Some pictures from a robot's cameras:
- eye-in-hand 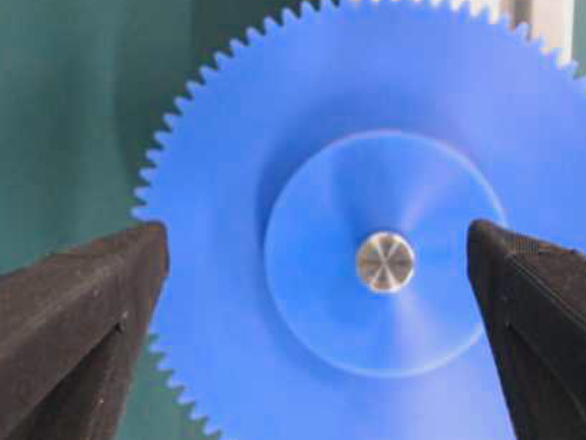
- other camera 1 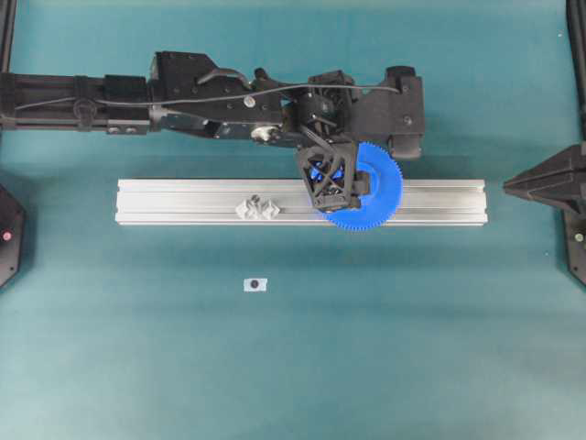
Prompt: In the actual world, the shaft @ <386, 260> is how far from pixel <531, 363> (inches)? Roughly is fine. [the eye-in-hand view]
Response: About 2 inches.

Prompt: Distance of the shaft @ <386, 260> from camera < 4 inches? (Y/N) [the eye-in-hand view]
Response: N.

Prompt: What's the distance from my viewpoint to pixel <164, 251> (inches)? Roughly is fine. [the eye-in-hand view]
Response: About 7 inches.

